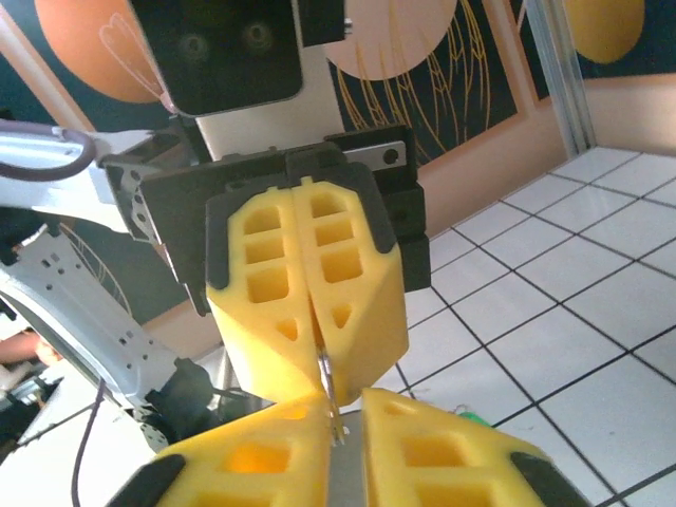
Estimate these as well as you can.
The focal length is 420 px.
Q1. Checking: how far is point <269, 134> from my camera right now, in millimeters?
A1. 156 millimeters

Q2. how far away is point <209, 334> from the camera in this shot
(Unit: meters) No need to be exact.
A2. 0.82 meters

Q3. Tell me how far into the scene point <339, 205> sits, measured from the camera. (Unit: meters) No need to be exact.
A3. 0.12 meters

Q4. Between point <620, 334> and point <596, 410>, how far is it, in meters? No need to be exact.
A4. 0.09 meters

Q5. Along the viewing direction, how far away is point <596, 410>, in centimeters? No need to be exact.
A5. 36 centimeters

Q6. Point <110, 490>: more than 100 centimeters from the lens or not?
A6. no

